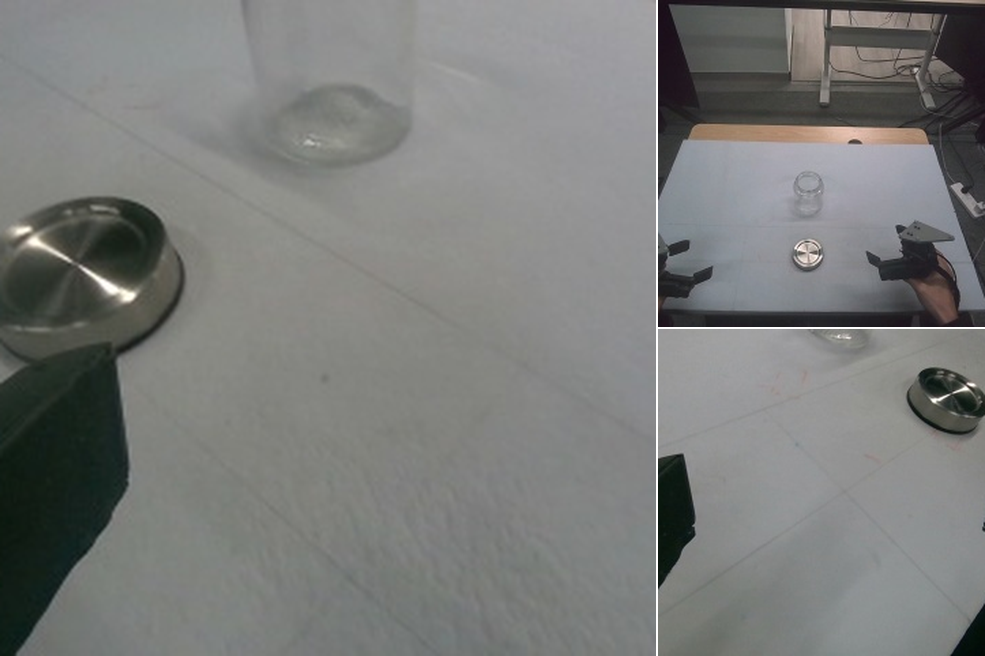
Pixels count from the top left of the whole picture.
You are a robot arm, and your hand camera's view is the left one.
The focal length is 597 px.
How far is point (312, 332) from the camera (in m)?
0.22
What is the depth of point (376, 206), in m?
0.26
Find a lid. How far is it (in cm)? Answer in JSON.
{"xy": [77, 274], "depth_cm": 21.7}
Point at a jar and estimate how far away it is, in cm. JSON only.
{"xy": [332, 83], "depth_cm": 26.6}
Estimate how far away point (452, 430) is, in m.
0.19
